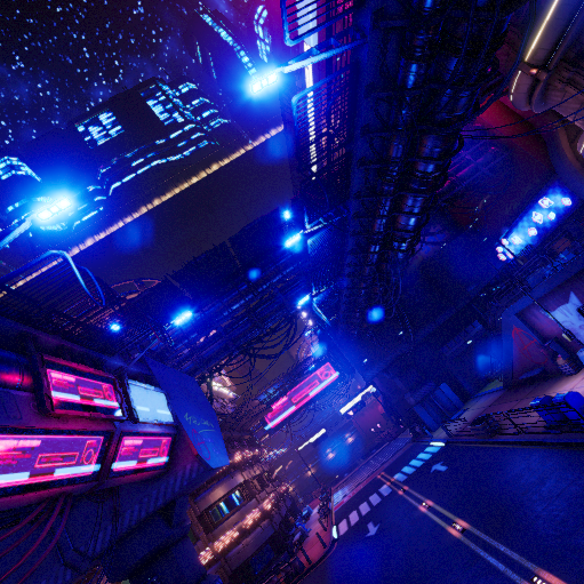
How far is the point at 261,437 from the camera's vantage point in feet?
179

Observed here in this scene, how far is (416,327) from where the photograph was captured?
1485 inches

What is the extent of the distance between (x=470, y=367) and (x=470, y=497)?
2226 cm

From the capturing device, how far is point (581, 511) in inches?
376

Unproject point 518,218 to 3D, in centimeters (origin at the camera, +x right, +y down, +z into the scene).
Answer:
(2134, -689, 3346)

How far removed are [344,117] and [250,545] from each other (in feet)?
101

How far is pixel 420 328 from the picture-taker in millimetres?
38371

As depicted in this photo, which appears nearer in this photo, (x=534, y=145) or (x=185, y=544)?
(x=185, y=544)

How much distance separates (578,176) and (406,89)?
23.7 m

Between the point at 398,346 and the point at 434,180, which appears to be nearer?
the point at 434,180

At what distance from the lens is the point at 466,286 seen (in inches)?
1501

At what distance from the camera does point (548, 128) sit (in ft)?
92.2

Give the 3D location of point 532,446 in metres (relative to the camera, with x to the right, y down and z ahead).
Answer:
(10.49, 6.71, 15.51)

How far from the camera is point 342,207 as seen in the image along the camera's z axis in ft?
53.6

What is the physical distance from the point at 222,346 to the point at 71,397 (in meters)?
16.9

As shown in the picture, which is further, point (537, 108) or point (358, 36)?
point (537, 108)

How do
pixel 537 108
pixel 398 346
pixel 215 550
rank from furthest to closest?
1. pixel 398 346
2. pixel 215 550
3. pixel 537 108

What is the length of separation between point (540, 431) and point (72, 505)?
66.2 feet

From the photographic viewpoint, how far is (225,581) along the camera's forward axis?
27040 mm

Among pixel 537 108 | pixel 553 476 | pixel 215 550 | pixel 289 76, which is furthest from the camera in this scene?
pixel 289 76

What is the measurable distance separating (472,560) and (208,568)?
24109mm

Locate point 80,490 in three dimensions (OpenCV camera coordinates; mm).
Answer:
(-5902, 5578, 10545)

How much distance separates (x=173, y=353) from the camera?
2713cm
